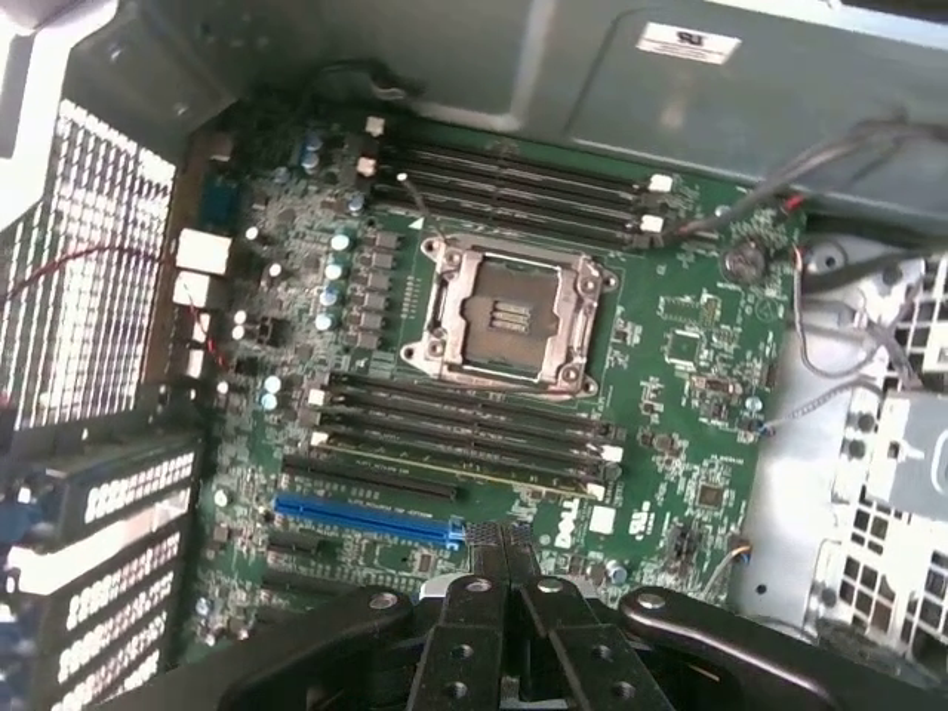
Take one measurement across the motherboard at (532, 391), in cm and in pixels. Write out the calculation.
True size ≈ 28.7 cm
Edge pixels: (216, 382), (769, 398)
Size in pixels = sqrt((769 - 216)^2 + (398 - 382)^2) = 553 px
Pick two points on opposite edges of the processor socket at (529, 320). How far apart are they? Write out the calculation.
True size ≈ 8.4 cm
Edge pixels: (429, 303), (591, 332)
Size in pixels = sqrt((591 - 429)^2 + (332 - 303)^2) = 165 px
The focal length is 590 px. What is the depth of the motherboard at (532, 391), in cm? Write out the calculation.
Distance from the camera = focal length * true size / size in pixels = 590 * 28.7 / 553 = 30.6 cm
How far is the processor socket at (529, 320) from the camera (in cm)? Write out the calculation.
Distance from the camera = focal length * true size / size in pixels = 590 * 8.4 / 165 = 30.0 cm
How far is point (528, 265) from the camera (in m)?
0.302
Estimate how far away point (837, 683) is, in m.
0.078
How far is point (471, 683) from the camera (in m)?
0.074
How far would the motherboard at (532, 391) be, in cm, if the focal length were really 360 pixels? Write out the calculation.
Distance from the camera = focal length * true size / size in pixels = 360 * 28.7 / 553 = 18.7 cm
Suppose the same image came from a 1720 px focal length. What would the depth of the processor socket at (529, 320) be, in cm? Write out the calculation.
Distance from the camera = focal length * true size / size in pixels = 1720 * 8.4 / 165 = 87.6 cm
